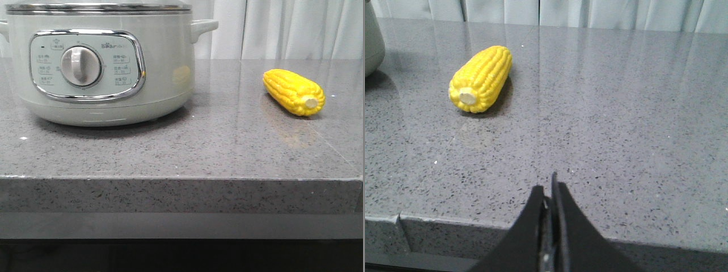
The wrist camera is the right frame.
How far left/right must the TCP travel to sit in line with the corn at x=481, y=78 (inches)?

left by 2.7

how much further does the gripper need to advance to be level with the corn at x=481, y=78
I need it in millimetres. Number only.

190

